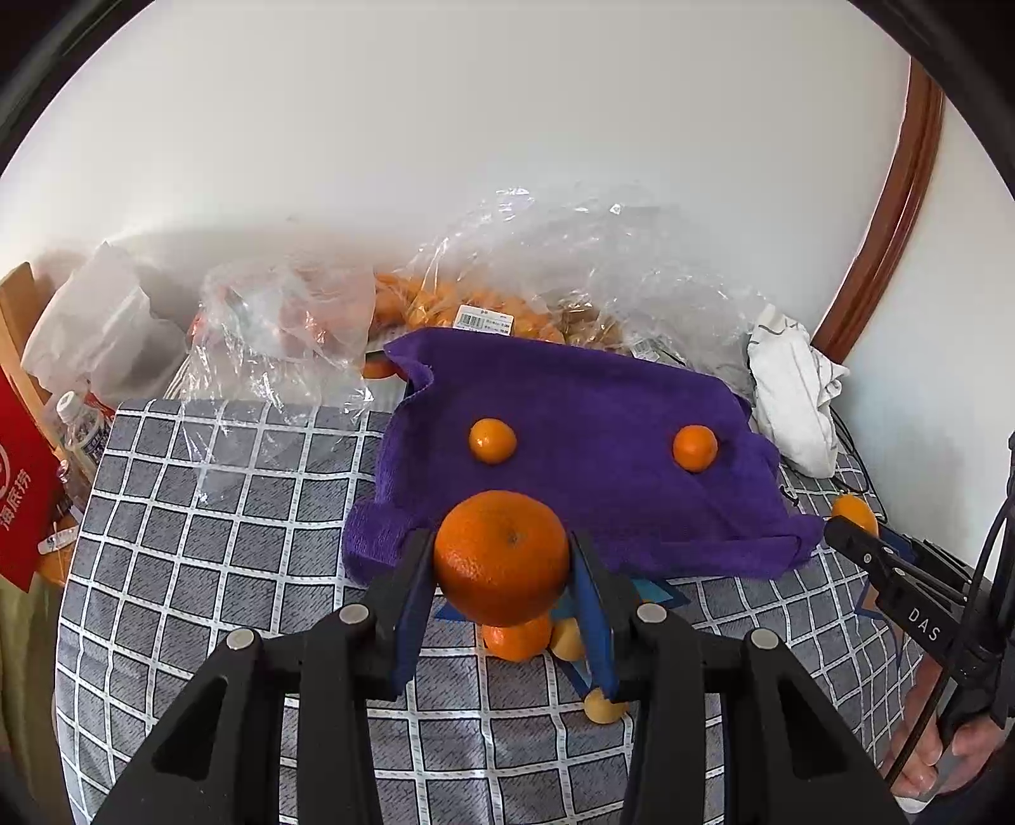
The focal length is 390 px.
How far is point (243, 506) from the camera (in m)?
0.230
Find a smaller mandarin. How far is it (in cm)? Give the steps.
Location: (491, 439)
Edge pixels: (469, 441), (516, 441)
Apparent size = 516 - 469 = 47 px
Real size ≈ 3.4 cm
Distance = focal length × real size / apparent size = 390 × 3.4 / 47 = 28.2 cm
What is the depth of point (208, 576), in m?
0.190
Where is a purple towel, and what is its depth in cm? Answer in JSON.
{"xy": [594, 419], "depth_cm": 34.6}
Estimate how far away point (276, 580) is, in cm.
20.5
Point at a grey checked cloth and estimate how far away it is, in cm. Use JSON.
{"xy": [191, 551], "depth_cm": 19.7}
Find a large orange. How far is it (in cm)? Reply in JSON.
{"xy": [502, 562], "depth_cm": 10.0}
